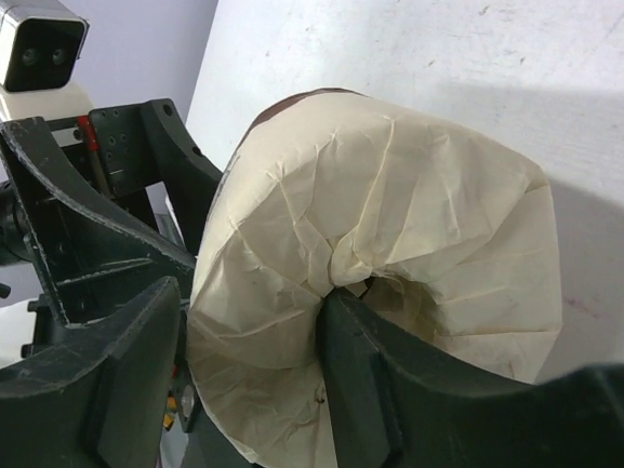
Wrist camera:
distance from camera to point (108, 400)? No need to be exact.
77 mm

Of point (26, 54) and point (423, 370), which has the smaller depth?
Point (423, 370)

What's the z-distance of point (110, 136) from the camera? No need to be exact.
256 mm

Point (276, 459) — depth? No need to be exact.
133 mm

